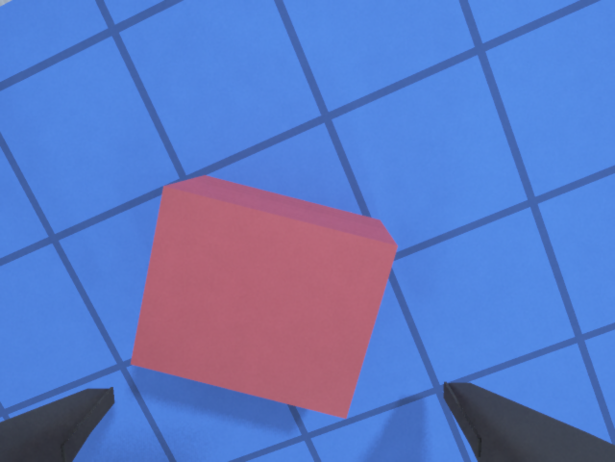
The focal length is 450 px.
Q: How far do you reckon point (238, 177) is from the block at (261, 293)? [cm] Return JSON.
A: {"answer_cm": 4.5}
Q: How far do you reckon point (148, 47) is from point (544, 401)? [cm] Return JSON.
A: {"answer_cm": 16.7}
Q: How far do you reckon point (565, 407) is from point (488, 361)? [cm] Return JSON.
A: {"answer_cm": 3.1}
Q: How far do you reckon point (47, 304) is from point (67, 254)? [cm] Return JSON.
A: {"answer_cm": 1.9}
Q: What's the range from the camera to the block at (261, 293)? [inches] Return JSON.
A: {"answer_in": 4.3}
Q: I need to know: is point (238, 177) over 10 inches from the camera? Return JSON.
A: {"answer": false}
